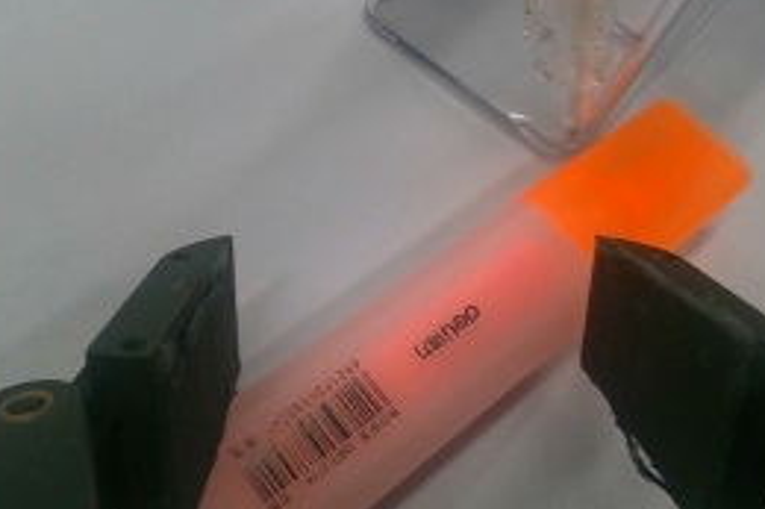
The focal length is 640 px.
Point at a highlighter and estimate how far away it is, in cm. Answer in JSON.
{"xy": [345, 419], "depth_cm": 9.3}
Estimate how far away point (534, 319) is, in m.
0.103
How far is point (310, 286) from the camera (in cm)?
11.9
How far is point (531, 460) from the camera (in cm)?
10.9
